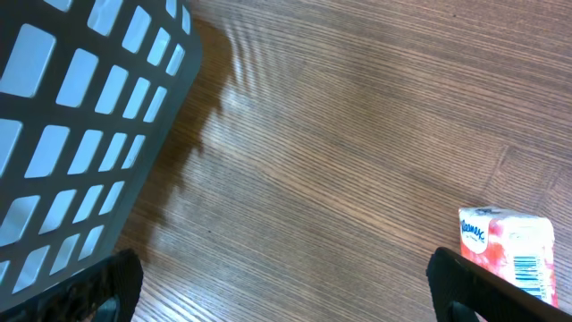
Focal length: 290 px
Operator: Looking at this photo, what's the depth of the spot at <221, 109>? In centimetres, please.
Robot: 24.8 centimeters
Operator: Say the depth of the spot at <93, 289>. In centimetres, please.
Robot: 7.3 centimeters
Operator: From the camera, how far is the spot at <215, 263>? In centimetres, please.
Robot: 24.5 centimeters
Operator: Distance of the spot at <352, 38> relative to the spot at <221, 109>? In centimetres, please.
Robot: 12.3 centimeters
